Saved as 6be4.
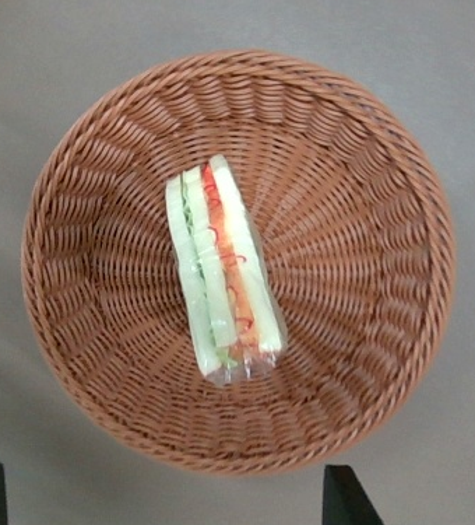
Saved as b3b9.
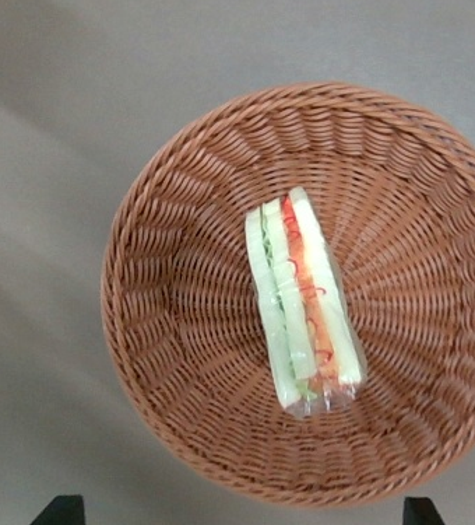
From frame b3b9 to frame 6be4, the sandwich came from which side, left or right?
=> right
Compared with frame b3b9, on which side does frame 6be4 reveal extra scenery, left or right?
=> right
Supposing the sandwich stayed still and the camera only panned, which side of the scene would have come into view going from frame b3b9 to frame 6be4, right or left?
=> right
